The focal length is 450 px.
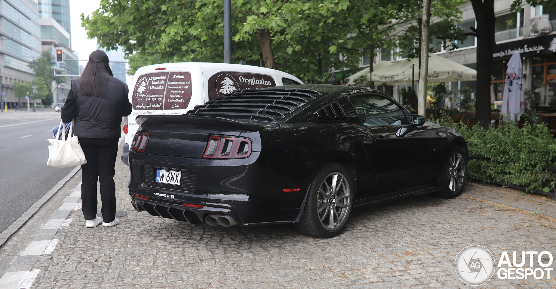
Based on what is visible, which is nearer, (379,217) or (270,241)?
(270,241)

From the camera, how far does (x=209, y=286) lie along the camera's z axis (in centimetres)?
322

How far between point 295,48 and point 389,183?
697 centimetres

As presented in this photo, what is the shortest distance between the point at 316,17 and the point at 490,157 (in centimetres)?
522

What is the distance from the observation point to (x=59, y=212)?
567 cm

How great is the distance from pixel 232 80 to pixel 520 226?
4.70 meters

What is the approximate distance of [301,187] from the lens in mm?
4035

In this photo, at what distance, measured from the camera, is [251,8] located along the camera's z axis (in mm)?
11328

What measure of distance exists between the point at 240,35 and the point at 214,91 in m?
4.14

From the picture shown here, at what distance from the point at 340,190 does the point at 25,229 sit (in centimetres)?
344

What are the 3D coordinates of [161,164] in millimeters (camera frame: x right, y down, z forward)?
(-1055, 180, 4090)

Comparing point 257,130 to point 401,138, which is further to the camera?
point 401,138

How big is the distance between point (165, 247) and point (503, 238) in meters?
3.24

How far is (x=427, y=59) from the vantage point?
28.7 ft

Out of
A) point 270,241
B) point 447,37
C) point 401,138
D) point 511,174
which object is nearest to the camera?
point 270,241

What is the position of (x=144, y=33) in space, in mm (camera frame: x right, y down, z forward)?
(-4370, -3630, 14758)

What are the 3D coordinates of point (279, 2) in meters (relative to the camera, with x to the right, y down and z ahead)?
(0.03, -3.36, 10.64)

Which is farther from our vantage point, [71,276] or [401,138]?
[401,138]

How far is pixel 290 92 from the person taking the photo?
4.88 meters

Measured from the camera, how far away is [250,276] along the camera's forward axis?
3.43 meters

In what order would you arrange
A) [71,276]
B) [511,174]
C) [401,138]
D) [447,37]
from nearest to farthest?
1. [71,276]
2. [401,138]
3. [511,174]
4. [447,37]

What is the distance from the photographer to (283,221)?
3994 mm

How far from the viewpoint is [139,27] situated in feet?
46.6
